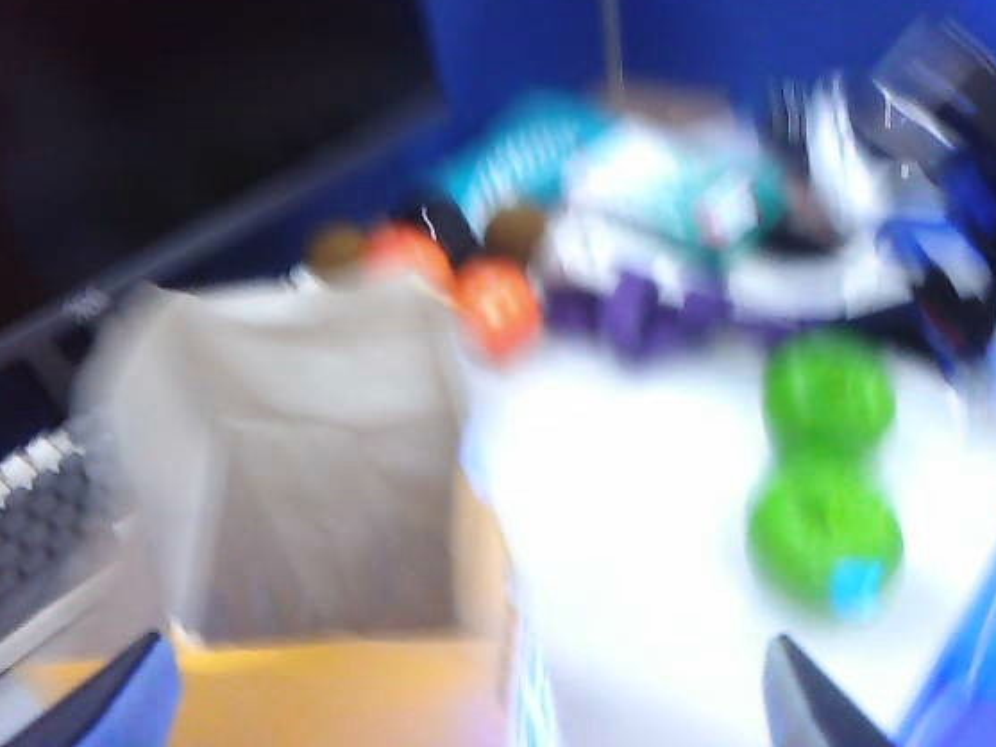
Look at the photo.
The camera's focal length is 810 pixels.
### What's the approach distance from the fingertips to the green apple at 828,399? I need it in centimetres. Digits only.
34.8

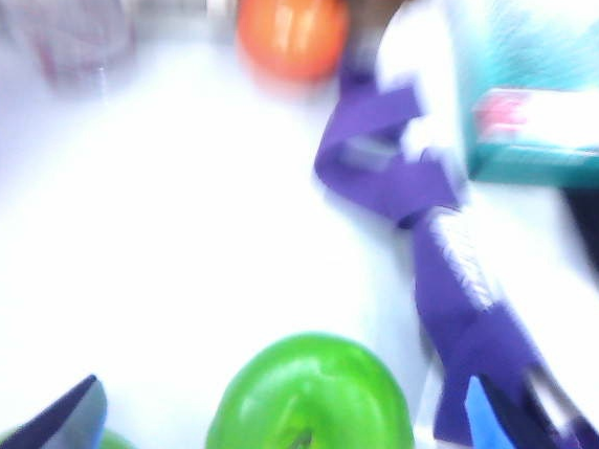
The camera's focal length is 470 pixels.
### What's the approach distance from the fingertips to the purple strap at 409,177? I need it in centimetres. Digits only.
15.4

